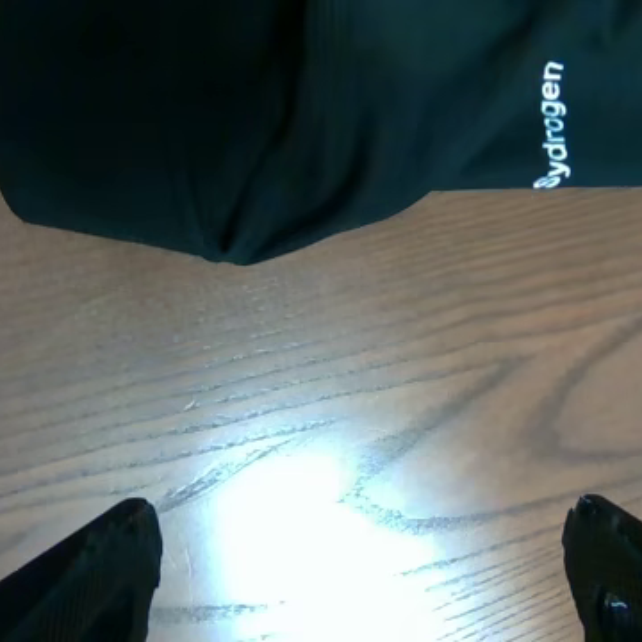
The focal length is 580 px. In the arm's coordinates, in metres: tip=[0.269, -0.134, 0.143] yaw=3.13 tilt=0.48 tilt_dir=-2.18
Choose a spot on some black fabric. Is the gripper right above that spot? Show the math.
Black fabric: at (220, 127)
Going straight down, the gripper lands at: (260, 377)
Offset right in the picture ≈ -0.016 m
Offset up in the picture ≈ 0.096 m
Picture right, in the arm's axes = (cos(yaw), sin(yaw)) = (cos(3.13), sin(3.13)) = (-1.000, 0.012)
Picture up, in the arm's axes = (-sin(yaw), cos(yaw)) = (-0.012, -1.000)
Move = offset right × picture right + offset up × picture up = -0.016 × (-1.000, 0.012) + 0.096 × (-0.012, -1.000) = (0.015, -0.096) m
Target = tip + move = (0.269, -0.134) + (0.015, -0.096) = (0.284, -0.230) m
Distance to move = √(0.015² + (-0.096)²) = 0.097 m
Lined up (within 0.02 m)? 0.097 ≥ 0.02, so no
